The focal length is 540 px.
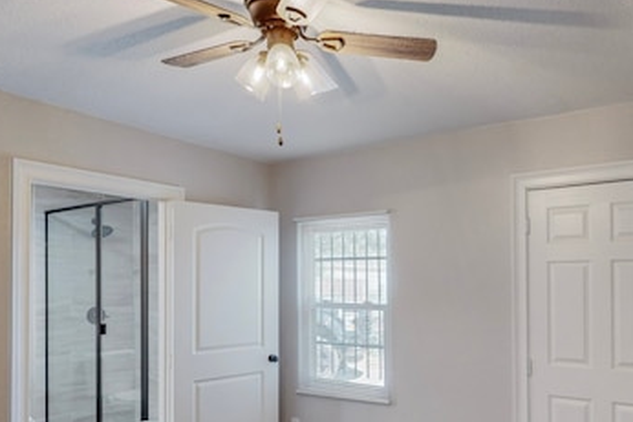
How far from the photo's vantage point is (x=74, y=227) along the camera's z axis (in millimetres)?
5082

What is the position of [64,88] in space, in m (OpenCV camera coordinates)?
(-1.18, -0.57, 2.97)

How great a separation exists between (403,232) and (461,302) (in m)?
0.63

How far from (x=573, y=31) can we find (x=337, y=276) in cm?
243

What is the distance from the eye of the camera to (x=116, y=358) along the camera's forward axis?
4.55m

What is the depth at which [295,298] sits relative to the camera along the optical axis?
13.6ft

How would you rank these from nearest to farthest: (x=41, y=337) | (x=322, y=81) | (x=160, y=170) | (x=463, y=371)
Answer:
1. (x=322, y=81)
2. (x=463, y=371)
3. (x=160, y=170)
4. (x=41, y=337)

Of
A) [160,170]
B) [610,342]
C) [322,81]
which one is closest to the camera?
[322,81]

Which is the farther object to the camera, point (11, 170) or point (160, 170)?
point (160, 170)

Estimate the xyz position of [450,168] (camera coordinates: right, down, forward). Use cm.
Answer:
(86, -26, 336)

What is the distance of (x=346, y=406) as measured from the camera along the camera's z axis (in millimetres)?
3720

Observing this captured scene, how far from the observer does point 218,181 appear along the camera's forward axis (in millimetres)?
4076

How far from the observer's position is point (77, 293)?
4952 mm

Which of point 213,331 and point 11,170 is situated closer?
point 11,170

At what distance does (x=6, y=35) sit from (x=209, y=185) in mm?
1741

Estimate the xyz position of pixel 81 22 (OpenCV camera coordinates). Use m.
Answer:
(-0.82, -0.66, 2.25)

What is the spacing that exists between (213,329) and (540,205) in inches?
90.2

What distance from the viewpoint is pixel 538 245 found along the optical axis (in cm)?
292

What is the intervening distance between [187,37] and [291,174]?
6.78 feet

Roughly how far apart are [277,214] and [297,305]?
709mm

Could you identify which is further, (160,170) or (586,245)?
(160,170)

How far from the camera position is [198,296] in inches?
146

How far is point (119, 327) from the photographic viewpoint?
4564 millimetres
